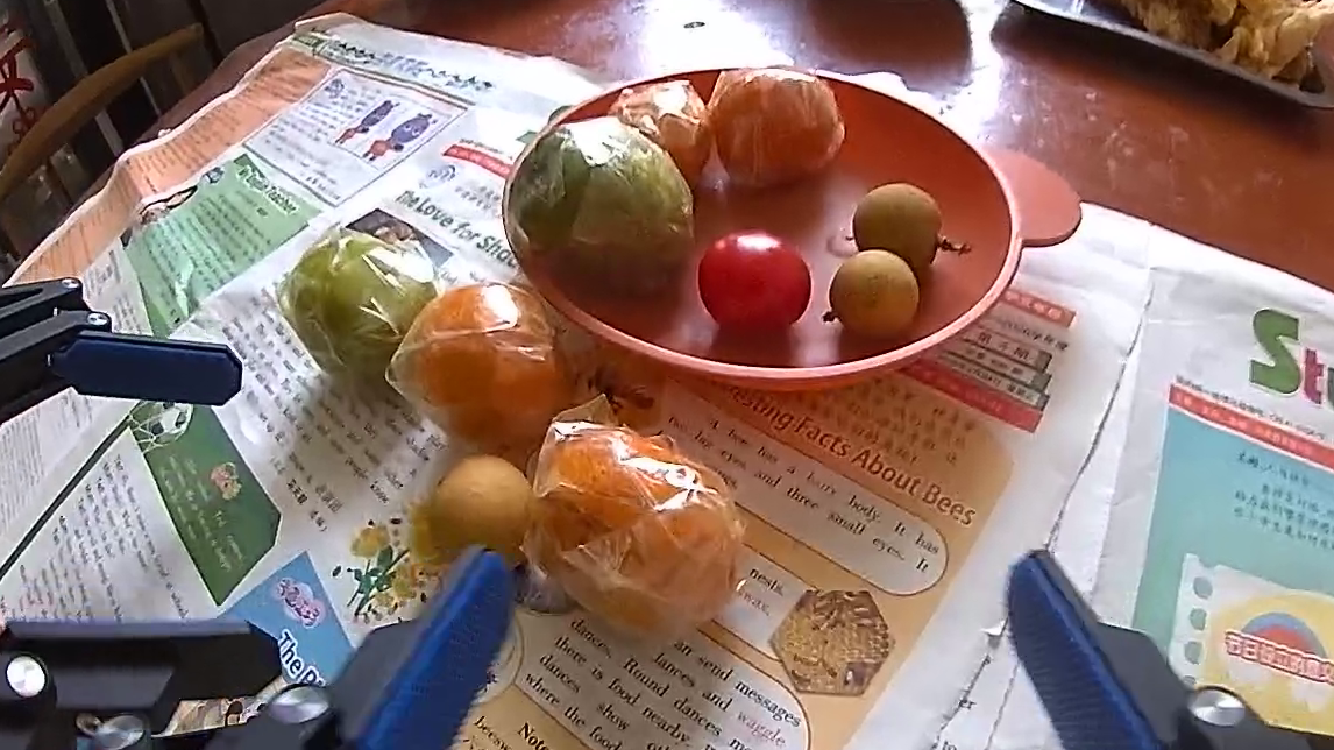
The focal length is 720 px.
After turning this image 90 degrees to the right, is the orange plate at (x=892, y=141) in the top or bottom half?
bottom

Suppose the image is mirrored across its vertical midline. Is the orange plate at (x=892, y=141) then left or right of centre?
left

